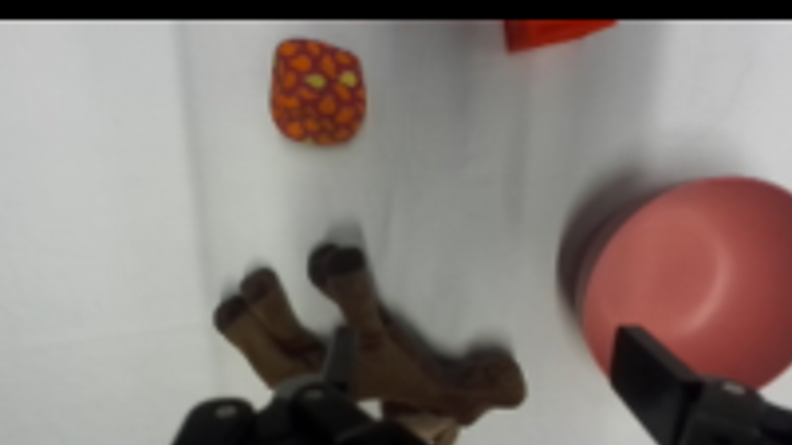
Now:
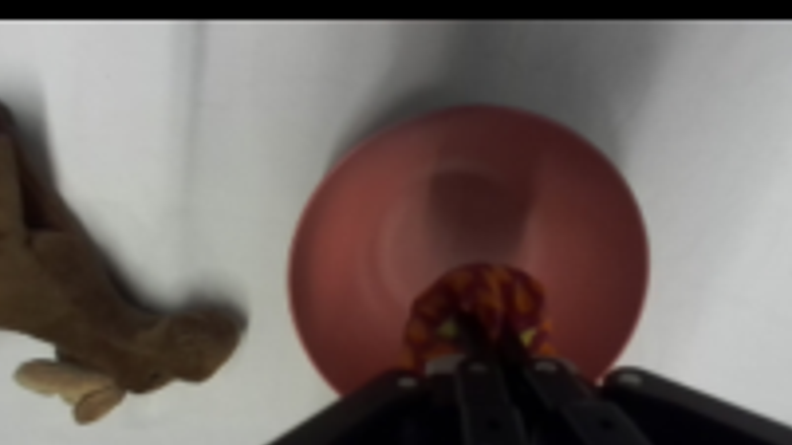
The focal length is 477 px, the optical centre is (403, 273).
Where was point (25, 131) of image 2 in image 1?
[353, 261]
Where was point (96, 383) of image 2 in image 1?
[445, 423]
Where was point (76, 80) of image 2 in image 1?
[387, 219]
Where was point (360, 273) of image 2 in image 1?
[601, 304]
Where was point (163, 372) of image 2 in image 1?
[485, 405]
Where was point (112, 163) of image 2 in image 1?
[412, 268]
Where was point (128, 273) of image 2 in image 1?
[425, 343]
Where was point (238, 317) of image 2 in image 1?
[508, 355]
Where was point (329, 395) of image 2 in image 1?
[578, 401]
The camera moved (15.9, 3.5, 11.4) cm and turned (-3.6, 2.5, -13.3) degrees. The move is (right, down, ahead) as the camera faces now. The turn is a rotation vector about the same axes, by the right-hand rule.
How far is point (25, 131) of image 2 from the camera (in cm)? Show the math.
In image 1: (353, 261)
Lens distortion: small
Corrected for the turn = (353, 261) rotated by (3.6, -2.5, 13.3) degrees = (339, 217)
Parallax in x = 339 - 25 = 314 px
Pixels from centre = 339 - 403 = -64 px
Depth = (focal length × move right - pixels from centre × move ahead) / parallax = (477 × 15.9 - (-64) × 11.4) / 314 = (7584.3 - (-729.6)) / 314 = 8313.9 / 314 = 26.5 cm
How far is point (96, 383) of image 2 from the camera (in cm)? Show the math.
In image 1: (445, 423)
Lens distortion: small
Corrected for the turn = (445, 423) rotated by (3.6, -2.5, 13.3) degrees = (392, 394)
Parallax in x = 392 - 96 = 296 px
Pixels from centre = 392 - 403 = -11 px
Depth = (focal length × move right - pixels from centre × move ahead) / parallax = (477 × 15.9 - (-11) × 11.4) / 296 = (7584.3 - (-125.4)) / 296 = 7709.7 / 296 = 26.0 cm
